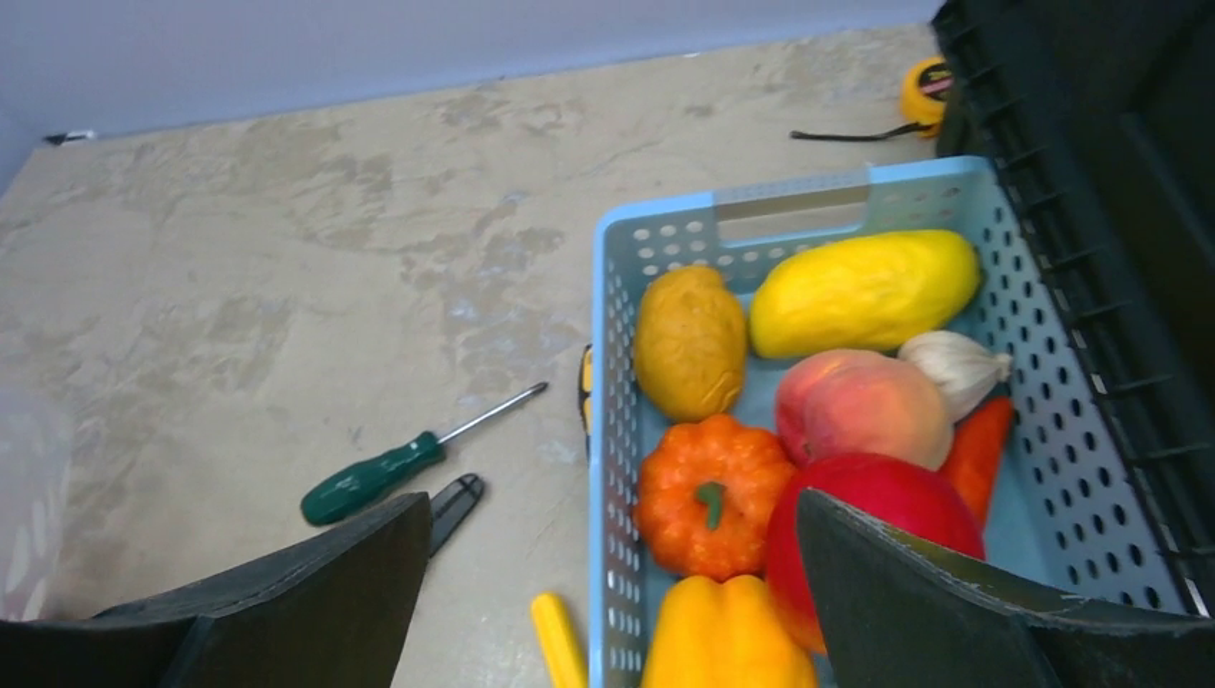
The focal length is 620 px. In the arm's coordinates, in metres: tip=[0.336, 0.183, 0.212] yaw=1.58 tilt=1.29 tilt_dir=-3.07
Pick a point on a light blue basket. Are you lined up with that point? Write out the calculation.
Light blue basket: at (1069, 536)
Where the gripper would land if lowered straight down: (683, 601)
Offset right in the image: about 0.165 m
Offset up in the image: about 0.022 m
Image right, in the arm's axes = (cos(yaw), sin(yaw)) = (cos(1.58), sin(1.58)) = (-0.009, 1.000)
Image up, in the arm's axes = (-sin(yaw), cos(yaw)) = (-1.000, -0.009)
Move = offset right * image right + offset up * image up = 0.165 * (-0.009, 1.000) + 0.022 * (-1.000, -0.009) = (-0.023, 0.165) m
Goal = tip + move = (0.336, 0.183) + (-0.023, 0.165) = (0.313, 0.348) m
Distance to move = sqrt((-0.023)^2 + 0.165^2) = 0.167 m
Lined up (within 0.02 m)? 0.167 >= 0.02, so no
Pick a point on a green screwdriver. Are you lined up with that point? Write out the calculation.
Green screwdriver: at (364, 480)
Where the gripper would land if lowered straight down: (683, 601)
Offset right in the image: about -0.186 m
Offset up in the image: about 0.081 m
Image right, in the arm's axes = (cos(yaw), sin(yaw)) = (cos(1.58), sin(1.58)) = (-0.009, 1.000)
Image up, in the arm's axes = (-sin(yaw), cos(yaw)) = (-1.000, -0.009)
Move = offset right * image right + offset up * image up = -0.186 * (-0.009, 1.000) + 0.081 * (-1.000, -0.009) = (-0.079, -0.187) m
Goal = tip + move = (0.336, 0.183) + (-0.079, -0.187) = (0.257, -0.004) m
Distance to move = sqrt((-0.079)^2 + (-0.187)^2) = 0.203 m
Lined up (within 0.02 m)? 0.203 >= 0.02, so no
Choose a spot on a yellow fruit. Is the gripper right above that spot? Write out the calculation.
Yellow fruit: at (871, 290)
Where the gripper would land if lowered straight down: (683, 601)
Offset right in the image: about 0.106 m
Offset up in the image: about 0.146 m
Image right, in the arm's axes = (cos(yaw), sin(yaw)) = (cos(1.58), sin(1.58)) = (-0.009, 1.000)
Image up, in the arm's axes = (-sin(yaw), cos(yaw)) = (-1.000, -0.009)
Move = offset right * image right + offset up * image up = 0.106 * (-0.009, 1.000) + 0.146 * (-1.000, -0.009) = (-0.147, 0.105) m
Goal = tip + move = (0.336, 0.183) + (-0.147, 0.105) = (0.189, 0.288) m
Distance to move = sqrt((-0.147)^2 + 0.105^2) = 0.181 m
Lined up (within 0.02 m)? 0.181 >= 0.02, so no
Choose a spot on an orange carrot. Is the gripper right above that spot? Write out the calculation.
Orange carrot: at (972, 465)
Where the gripper would land if lowered straight down: (683, 601)
Offset right in the image: about 0.135 m
Offset up in the image: about 0.057 m
Image right, in the arm's axes = (cos(yaw), sin(yaw)) = (cos(1.58), sin(1.58)) = (-0.009, 1.000)
Image up, in the arm's axes = (-sin(yaw), cos(yaw)) = (-1.000, -0.009)
Move = offset right * image right + offset up * image up = 0.135 * (-0.009, 1.000) + 0.057 * (-1.000, -0.009) = (-0.058, 0.134) m
Goal = tip + move = (0.336, 0.183) + (-0.058, 0.134) = (0.278, 0.317) m
Distance to move = sqrt((-0.058)^2 + 0.134^2) = 0.146 m
Lined up (within 0.02 m)? 0.146 >= 0.02, so no
